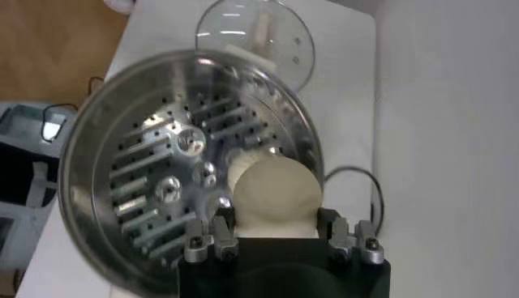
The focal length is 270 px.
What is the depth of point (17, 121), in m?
0.998
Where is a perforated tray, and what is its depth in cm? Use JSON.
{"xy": [155, 186], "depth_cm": 35.9}
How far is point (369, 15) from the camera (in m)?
0.740
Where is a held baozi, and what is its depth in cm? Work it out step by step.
Location: (273, 193)
Endpoints: (233, 196), (322, 197)
Apparent size = √((322 − 233)² + (197 − 196)²) = 89 px
Physical size ≈ 7.6 cm
Distance from the camera = focal length × physical size ÷ apparent size = 270 × 7.6 ÷ 89 = 23.1 cm
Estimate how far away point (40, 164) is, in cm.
89.9
